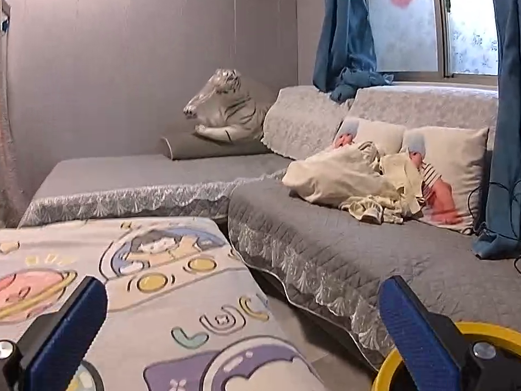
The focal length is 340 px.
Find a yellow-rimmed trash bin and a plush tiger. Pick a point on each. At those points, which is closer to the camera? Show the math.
Yellow-rimmed trash bin: pixel (478, 329), depth: about 34.7 cm
Plush tiger: pixel (231, 106), depth: about 232.8 cm
Compare the depths: 34.7 < 232.8
Closer to the camera: yellow-rimmed trash bin
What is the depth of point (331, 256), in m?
0.912
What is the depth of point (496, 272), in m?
0.661
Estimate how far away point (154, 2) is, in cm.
213.1
